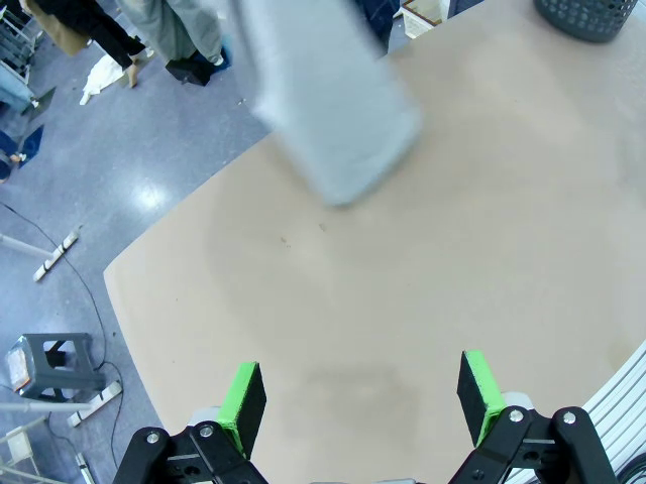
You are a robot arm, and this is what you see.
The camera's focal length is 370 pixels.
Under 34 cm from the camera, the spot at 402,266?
No

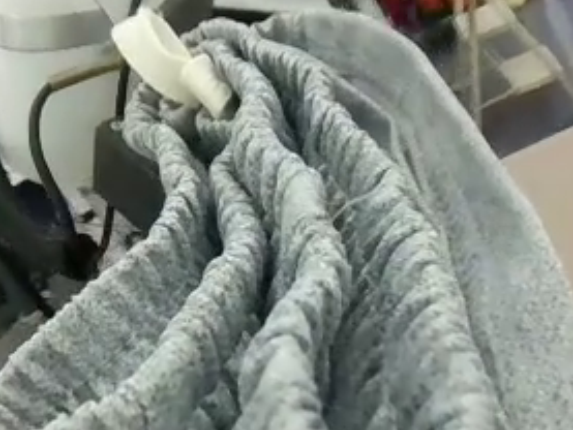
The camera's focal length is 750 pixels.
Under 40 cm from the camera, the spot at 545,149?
No

